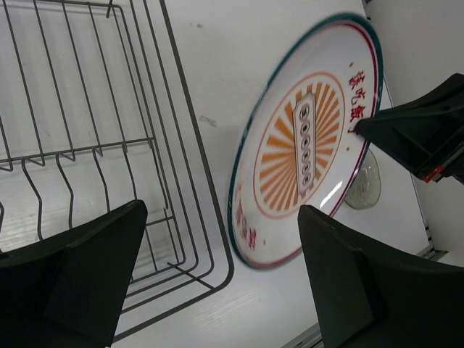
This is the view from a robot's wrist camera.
If the end effector travels 3.4 centimetres straight along where it's pointed, does it stop short of the orange-patterned plate seen at x=300, y=154?
yep

How far must the arm move sideways so the gripper is aligned with the rack seen at x=98, y=134? Answer in a sentence.
The arm's lateral step to align the jaws with the rack seen at x=98, y=134 is 16.9 centimetres to the left.

Sighting down the gripper, is the orange-patterned plate seen at x=300, y=154 within 4 centimetres of that line?
nope

What is the forward (approach-axis) distance from the jaw tips to the rack seen at x=98, y=134? Answer in a sentence.
The approach depth from the fingertips to the rack seen at x=98, y=134 is about 19.4 centimetres.

